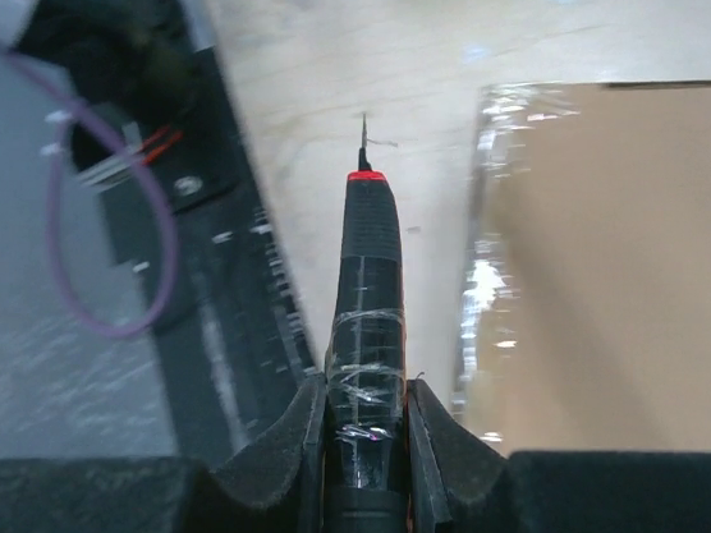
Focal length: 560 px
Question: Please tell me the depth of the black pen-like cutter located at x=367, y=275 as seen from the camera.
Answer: 14.0 centimeters

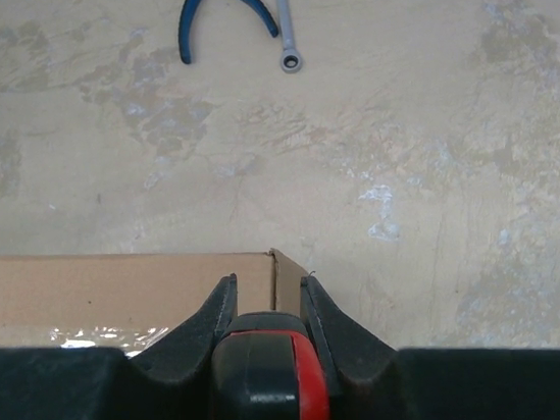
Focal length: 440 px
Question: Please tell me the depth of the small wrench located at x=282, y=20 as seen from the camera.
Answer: 50.1 centimeters

